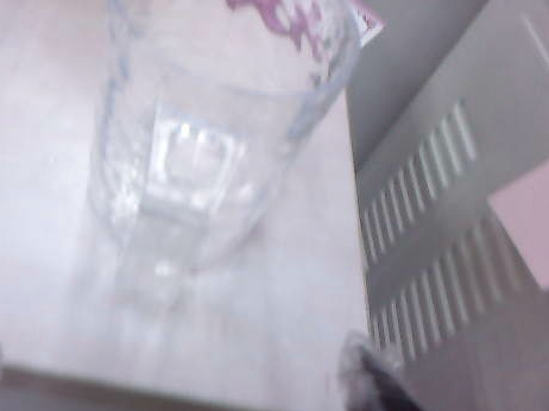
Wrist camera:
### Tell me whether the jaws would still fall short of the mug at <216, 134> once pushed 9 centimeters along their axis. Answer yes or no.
no

